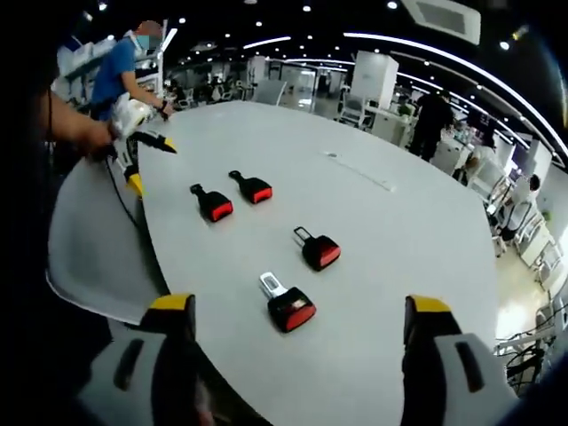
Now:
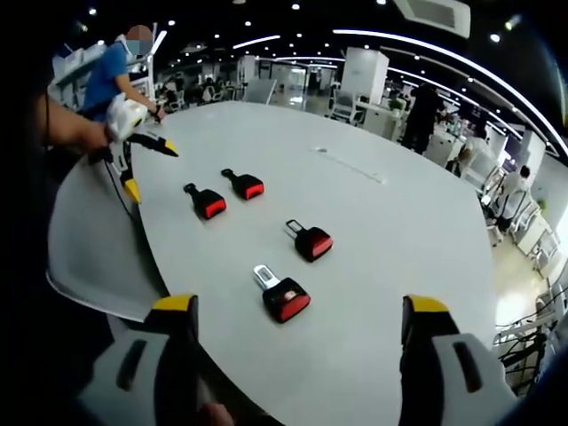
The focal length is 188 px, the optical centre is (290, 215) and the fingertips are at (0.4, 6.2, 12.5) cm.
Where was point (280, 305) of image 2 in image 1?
[286, 315]
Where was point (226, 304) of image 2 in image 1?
[230, 311]
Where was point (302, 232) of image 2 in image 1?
[310, 240]
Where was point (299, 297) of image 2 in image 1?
[305, 308]
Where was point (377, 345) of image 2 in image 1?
[380, 354]
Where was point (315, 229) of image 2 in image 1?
[323, 237]
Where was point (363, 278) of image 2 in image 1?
[368, 288]
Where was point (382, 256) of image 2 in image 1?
[388, 266]
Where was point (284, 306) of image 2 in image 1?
[289, 316]
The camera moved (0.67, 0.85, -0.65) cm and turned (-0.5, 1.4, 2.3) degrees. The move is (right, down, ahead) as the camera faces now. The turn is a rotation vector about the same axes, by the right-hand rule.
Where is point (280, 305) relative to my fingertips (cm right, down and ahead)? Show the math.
Match in image 1: (286, 315)
Lens distortion: small
Corrected for the turn = (286, 315) rotated by (0.5, -1.4, -2.3) degrees = (285, 313)
Parallax in y = 313 - 305 = 8 px, too small to triangulate
Depth by eye ≈ 21.0 cm
Right of the camera ≈ -1.2 cm
Down from the camera ≈ 11.0 cm
Offset = (right, down, depth) - fingertips = (-1.2, 11.0, 21.0) - (0.4, 6.2, 12.5) = (-1.6, 4.8, 8.5) cm
Would closing now pinch that exact spot? no
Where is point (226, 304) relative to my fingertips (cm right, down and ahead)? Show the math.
Match in image 1: (230, 311)
Lens distortion: too large to triangulate
Depth by eye ≈ 22.5 cm
Right of the camera ≈ -8.7 cm
Down from the camera ≈ 12.2 cm
Offset = (right, down, depth) - fingertips = (-8.7, 12.2, 22.5) - (0.4, 6.2, 12.5) = (-9.1, 6.0, 10.0) cm
Would closing now pinch that exact spot? no
